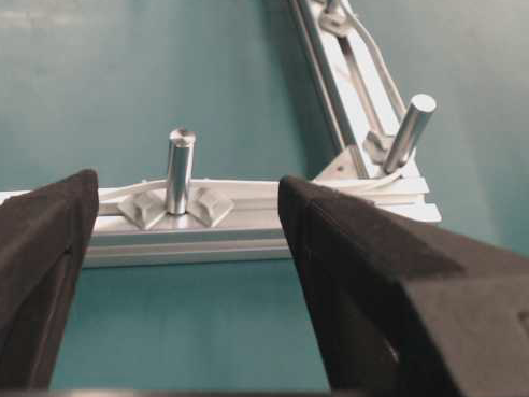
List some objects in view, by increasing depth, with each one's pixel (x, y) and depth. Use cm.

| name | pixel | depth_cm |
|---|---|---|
| metal peg | [182, 141] | 31.7 |
| metal peg | [420, 108] | 34.8 |
| white cable | [151, 185] | 35.8 |

